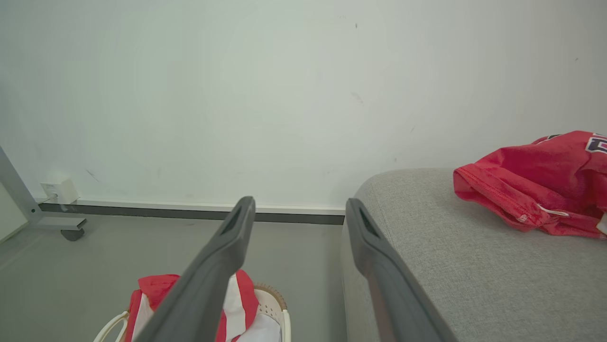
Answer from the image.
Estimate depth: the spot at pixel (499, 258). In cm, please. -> 24.3cm
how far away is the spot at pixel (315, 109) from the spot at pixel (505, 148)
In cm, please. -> 45.3cm
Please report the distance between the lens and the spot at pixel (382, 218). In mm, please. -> 359mm
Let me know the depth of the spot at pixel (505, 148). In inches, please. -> 11.6in
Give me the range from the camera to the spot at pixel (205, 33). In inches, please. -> 22.3in
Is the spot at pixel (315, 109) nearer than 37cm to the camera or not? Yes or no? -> no
